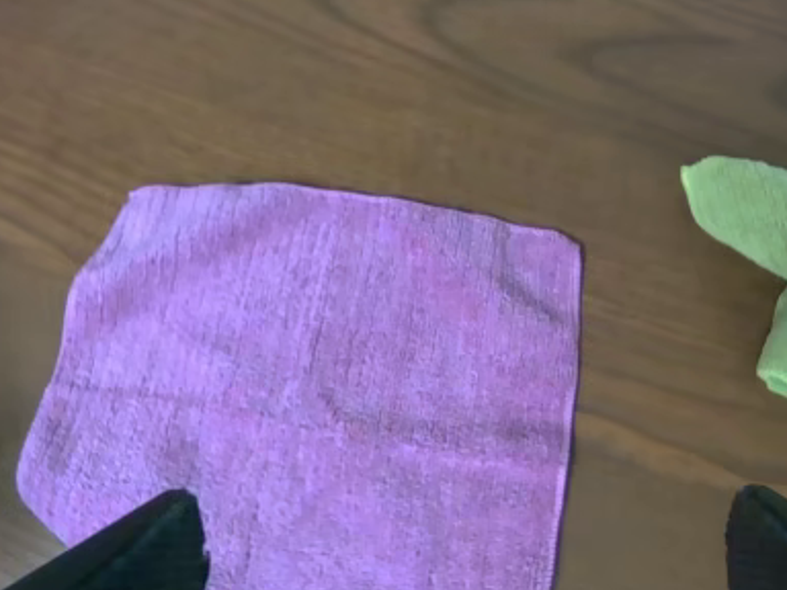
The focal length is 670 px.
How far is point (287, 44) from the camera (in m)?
0.451
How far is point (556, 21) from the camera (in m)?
0.449
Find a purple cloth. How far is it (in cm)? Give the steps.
Pixel: (318, 367)
Opposite edges: (43, 397), (567, 466)
Size in pixels = sqrt((567 - 43)**2 + (466 - 397)**2) = 529 px
Real size ~ 31.1 cm
Distance from the camera = focal length * real size / size in pixels = 670 * 31.1 / 529 = 39.4 cm
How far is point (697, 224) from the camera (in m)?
0.407
